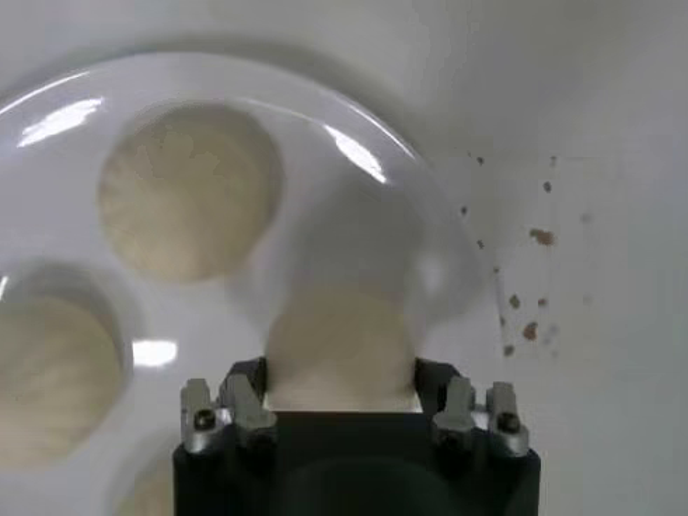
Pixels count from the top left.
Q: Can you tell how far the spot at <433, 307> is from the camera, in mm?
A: 273 millimeters
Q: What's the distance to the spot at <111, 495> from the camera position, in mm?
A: 244 millimeters
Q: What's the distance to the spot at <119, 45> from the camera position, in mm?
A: 247 millimeters
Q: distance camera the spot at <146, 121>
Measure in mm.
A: 235 millimeters
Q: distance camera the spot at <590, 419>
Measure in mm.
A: 299 millimeters
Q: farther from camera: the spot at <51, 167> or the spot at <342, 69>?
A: The spot at <342, 69>
